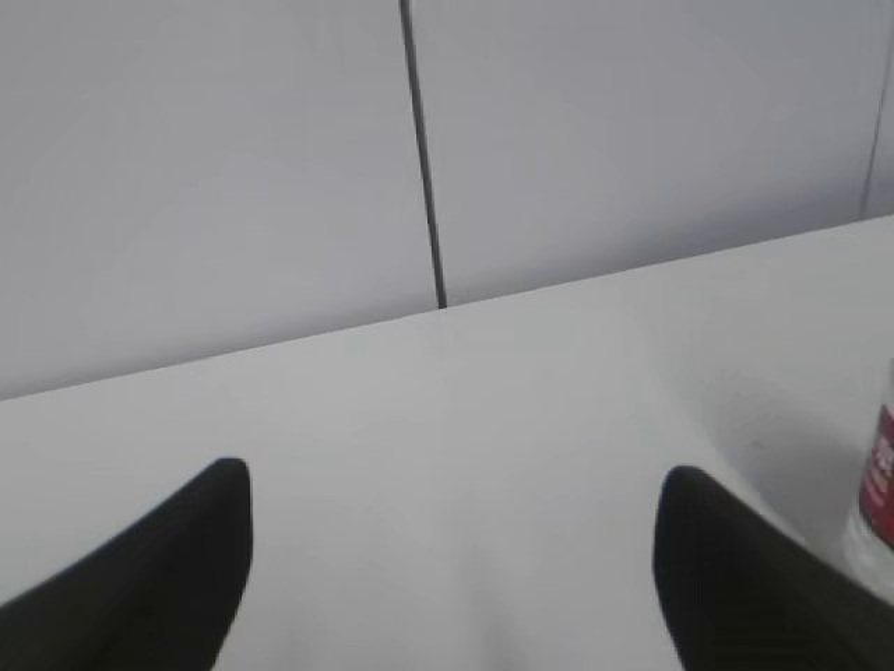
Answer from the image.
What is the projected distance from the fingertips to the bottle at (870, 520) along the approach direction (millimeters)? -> about 116 millimeters
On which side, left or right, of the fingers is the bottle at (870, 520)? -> right
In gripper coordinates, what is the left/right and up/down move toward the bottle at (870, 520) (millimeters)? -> 157 millimeters right, then 94 millimeters down
